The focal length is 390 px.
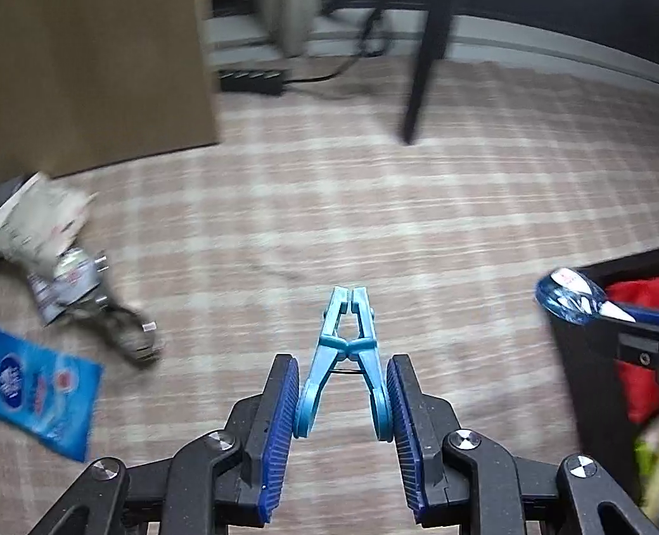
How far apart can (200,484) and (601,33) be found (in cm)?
66.9

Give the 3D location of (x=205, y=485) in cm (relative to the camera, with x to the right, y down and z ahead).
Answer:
(-2.5, 4.3, 6.6)

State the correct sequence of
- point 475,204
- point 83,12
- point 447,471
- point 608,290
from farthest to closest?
point 475,204 > point 608,290 > point 83,12 > point 447,471

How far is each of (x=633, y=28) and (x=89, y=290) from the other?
750mm

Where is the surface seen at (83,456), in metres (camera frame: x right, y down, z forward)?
(-0.151, 0.116, 0.183)

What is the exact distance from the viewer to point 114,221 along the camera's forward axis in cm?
25.0

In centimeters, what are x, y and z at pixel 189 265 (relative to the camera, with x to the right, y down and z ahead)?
(-9.1, -0.1, 24.3)

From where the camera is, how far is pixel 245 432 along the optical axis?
8.5cm

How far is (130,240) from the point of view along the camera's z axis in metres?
0.24

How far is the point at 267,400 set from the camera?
0.10 meters

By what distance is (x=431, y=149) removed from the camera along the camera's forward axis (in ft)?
0.98

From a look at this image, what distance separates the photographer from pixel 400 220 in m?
0.27

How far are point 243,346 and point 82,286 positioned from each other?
0.377 feet

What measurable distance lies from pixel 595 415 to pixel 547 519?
189mm

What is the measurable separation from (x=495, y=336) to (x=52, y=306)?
0.985 feet

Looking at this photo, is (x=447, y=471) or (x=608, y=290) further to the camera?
(x=608, y=290)

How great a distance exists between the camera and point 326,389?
8.67 inches

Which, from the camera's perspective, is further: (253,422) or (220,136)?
(220,136)

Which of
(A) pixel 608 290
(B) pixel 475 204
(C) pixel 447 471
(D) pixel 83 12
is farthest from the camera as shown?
(B) pixel 475 204

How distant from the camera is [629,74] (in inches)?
16.92

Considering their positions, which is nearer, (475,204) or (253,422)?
(253,422)

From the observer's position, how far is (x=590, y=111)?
359mm

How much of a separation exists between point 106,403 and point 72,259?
0.10m
